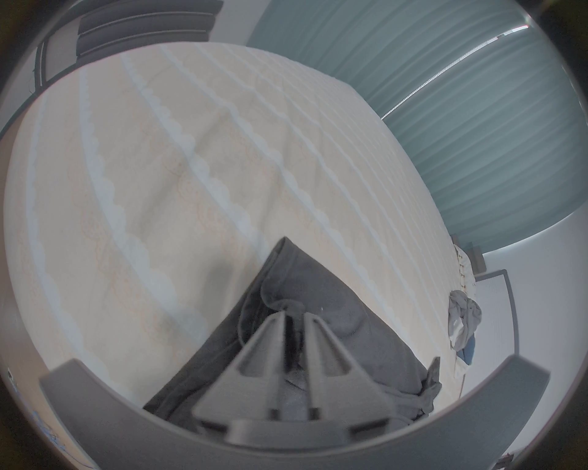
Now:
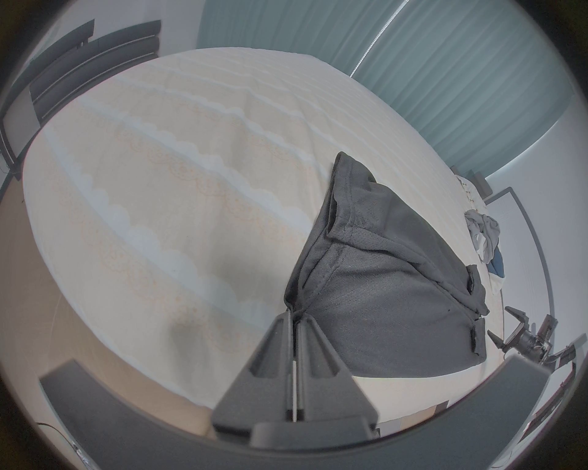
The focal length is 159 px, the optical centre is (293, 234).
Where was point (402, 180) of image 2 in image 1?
[386, 263]
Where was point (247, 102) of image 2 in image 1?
[218, 126]
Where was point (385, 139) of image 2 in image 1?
[387, 203]
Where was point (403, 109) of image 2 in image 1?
[422, 166]
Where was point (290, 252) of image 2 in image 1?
[167, 359]
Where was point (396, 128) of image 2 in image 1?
[406, 189]
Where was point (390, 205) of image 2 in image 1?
[344, 314]
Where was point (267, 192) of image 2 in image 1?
[164, 278]
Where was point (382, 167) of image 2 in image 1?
[365, 245]
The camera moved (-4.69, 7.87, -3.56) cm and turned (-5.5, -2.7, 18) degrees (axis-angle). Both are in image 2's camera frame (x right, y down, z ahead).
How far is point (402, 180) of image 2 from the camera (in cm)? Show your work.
In image 1: (386, 263)
Lens distortion: too large to triangulate
Depth by eye ≈ 25.6 cm
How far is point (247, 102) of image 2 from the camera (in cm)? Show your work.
In image 1: (218, 126)
Lens distortion: too large to triangulate
Depth by eye ≈ 16.9 cm
